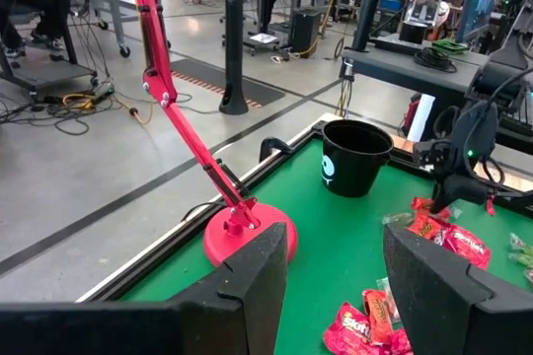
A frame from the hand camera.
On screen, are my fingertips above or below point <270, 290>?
above
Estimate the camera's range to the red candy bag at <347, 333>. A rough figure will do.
41 centimeters
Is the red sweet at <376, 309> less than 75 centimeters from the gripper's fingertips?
yes
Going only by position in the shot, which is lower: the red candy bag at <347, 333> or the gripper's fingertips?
the red candy bag at <347, 333>
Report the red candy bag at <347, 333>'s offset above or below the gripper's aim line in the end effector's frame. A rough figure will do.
down by 27 centimeters
